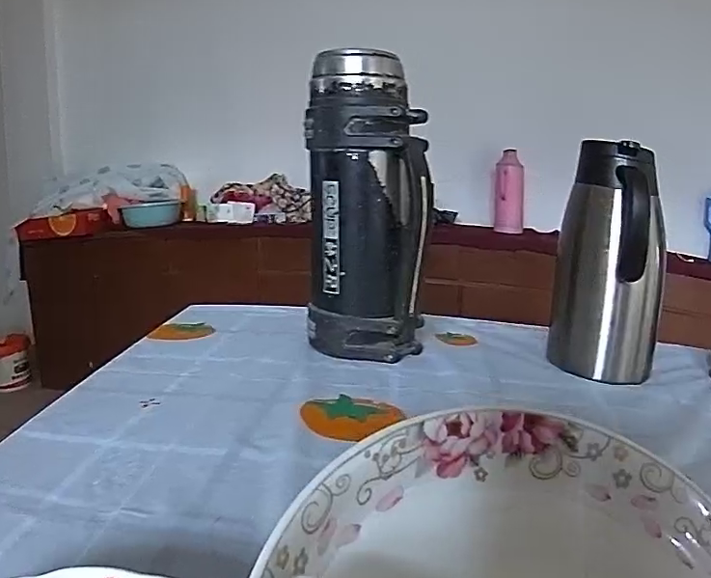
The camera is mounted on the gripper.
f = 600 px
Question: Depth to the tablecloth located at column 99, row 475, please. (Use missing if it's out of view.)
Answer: 14.6 inches

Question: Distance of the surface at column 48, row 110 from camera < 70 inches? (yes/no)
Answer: No

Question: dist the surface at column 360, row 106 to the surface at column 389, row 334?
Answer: 9.4 inches

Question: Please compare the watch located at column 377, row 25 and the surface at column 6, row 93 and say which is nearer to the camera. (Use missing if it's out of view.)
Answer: missing

